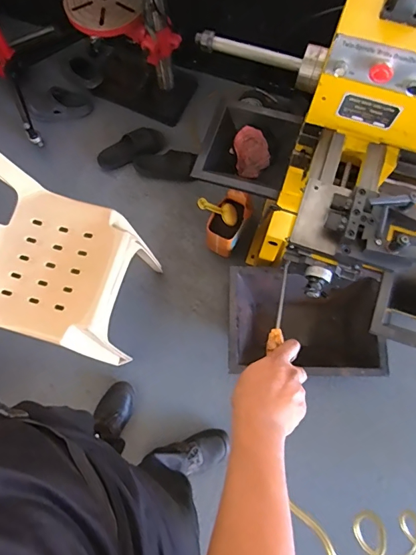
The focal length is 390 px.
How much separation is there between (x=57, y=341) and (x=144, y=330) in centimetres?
49.8

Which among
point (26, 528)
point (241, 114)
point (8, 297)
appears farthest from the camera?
point (241, 114)

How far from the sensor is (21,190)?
98.8 cm

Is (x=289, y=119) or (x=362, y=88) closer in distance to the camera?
(x=362, y=88)

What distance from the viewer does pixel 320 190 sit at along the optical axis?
0.80m

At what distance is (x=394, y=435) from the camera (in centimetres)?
129.7

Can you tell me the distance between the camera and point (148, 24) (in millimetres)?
1217

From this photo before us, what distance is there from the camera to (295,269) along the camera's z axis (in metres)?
0.82

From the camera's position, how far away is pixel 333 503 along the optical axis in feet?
4.08

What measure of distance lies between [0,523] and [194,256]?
1.19 meters

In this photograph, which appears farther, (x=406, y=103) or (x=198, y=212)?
(x=198, y=212)

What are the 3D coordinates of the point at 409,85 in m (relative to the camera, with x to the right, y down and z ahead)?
(0.375, -0.356, 0.728)

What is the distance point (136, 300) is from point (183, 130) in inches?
26.38

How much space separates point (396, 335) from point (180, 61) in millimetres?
1296

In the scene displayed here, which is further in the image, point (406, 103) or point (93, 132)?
point (93, 132)

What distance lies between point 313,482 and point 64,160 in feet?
4.68

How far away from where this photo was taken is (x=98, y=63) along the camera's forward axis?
1617 millimetres

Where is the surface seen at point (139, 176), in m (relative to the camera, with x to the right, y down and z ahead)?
(-0.261, -0.386, 1.490)

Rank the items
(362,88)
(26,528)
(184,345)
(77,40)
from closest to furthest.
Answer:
(26,528), (362,88), (184,345), (77,40)

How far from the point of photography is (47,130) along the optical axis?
4.959ft

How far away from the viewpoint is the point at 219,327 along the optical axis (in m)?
1.38

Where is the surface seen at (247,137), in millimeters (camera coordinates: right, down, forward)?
(123, -435, 1215)

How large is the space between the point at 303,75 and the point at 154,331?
0.94 metres
